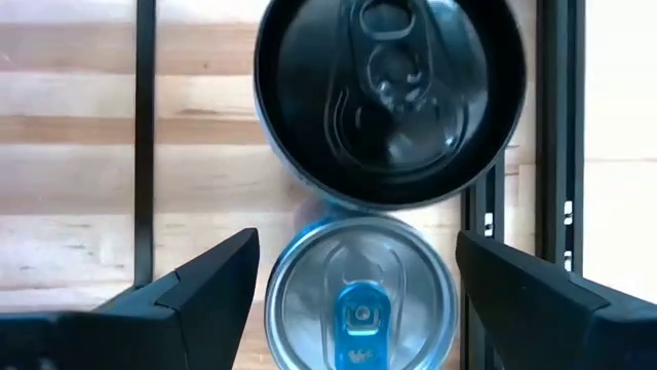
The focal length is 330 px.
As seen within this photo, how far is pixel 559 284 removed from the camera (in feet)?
0.23

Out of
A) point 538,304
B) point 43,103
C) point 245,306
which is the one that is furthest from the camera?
point 43,103

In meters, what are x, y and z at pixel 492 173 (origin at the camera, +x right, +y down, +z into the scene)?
(0.106, -0.008, 0.223)

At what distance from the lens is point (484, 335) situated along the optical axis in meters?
0.22

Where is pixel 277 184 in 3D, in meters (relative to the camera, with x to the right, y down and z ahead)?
(-0.038, 0.000, 0.219)

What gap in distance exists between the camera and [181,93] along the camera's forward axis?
0.21 meters

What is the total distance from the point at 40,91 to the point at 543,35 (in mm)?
333

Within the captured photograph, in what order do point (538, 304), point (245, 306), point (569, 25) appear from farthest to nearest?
point (569, 25) > point (245, 306) > point (538, 304)

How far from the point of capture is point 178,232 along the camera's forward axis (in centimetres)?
21.4

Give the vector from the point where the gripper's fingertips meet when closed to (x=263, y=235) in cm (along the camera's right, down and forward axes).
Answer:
(-5.8, 1.5, 11.0)

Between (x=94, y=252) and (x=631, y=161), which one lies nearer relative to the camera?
(x=94, y=252)

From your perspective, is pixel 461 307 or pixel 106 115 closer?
pixel 106 115

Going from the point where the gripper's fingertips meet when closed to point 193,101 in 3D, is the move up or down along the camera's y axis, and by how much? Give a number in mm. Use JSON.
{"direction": "up", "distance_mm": 72}

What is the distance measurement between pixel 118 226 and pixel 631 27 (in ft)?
1.25

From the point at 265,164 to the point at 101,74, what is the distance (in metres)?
0.12

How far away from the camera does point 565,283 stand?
6.9cm

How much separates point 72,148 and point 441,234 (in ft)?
0.81

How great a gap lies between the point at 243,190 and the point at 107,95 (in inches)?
4.10

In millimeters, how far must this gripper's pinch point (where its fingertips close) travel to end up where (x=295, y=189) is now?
118

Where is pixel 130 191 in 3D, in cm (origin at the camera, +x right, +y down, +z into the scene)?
(-13.0, 0.5, 21.1)

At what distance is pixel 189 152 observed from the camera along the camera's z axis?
21.4 centimetres

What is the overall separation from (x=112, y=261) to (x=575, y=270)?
1.002 ft

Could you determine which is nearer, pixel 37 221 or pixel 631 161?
pixel 37 221

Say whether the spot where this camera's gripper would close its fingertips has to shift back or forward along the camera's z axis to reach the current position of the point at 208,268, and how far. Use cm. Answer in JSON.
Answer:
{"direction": "back", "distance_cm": 3.5}

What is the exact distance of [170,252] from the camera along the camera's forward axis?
214 millimetres

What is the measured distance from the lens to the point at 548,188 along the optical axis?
227mm

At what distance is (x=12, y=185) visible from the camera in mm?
204
